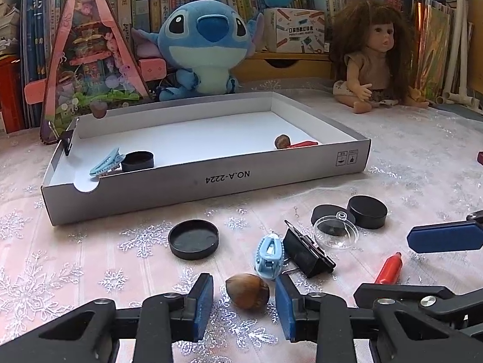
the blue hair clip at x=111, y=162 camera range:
28.1 centimetres.
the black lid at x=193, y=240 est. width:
3.3 centimetres.
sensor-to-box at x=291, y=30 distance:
56.0 centimetres.
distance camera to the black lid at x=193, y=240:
20.5 centimetres.
